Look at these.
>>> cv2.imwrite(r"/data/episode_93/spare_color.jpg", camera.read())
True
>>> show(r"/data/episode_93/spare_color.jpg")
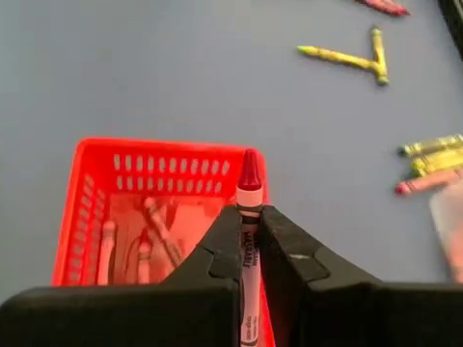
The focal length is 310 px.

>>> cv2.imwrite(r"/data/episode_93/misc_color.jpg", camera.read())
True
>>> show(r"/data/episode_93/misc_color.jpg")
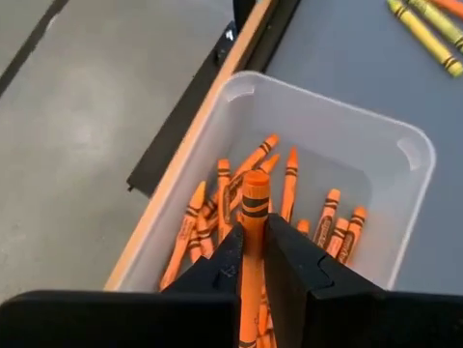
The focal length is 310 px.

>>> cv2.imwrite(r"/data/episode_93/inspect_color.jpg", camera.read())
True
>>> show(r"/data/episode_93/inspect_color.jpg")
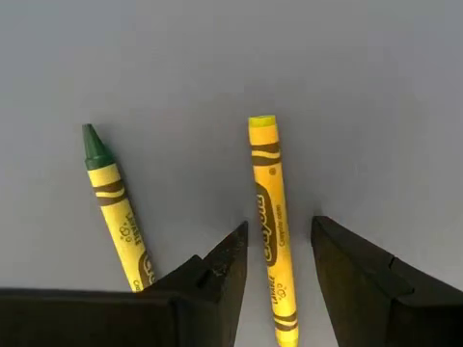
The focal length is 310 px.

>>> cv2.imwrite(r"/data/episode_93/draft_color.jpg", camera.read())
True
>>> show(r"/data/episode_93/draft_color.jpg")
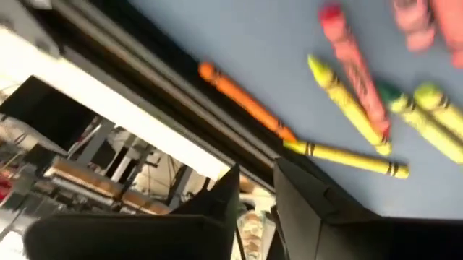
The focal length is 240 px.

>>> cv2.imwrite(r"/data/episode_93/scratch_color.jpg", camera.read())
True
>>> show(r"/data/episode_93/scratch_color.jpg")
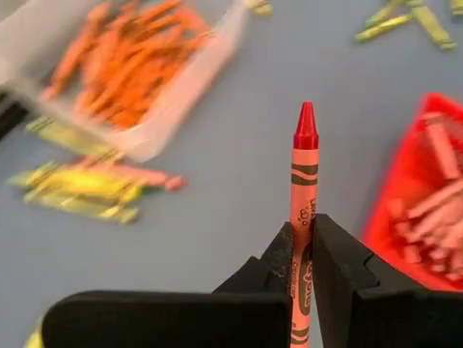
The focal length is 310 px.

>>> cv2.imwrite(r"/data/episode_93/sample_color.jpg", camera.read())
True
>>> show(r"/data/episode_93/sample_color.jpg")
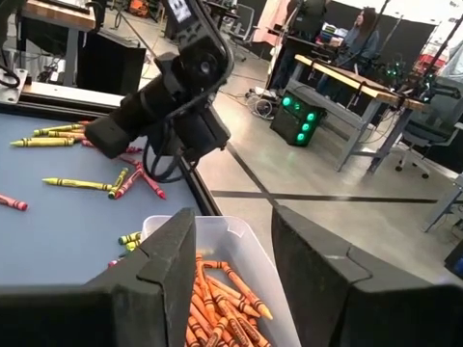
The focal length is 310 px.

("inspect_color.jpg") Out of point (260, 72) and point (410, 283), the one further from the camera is point (260, 72).
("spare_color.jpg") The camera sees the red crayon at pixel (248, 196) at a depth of 10.1 centimetres.
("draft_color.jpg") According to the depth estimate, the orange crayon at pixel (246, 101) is 16.0 centimetres from the camera.
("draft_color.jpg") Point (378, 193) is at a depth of 22.6 centimetres.
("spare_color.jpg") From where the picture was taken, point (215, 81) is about 29.4 centimetres away.
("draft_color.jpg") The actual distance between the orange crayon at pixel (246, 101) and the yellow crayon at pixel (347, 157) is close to 9.1 centimetres.
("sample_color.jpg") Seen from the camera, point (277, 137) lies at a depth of 353.8 centimetres.
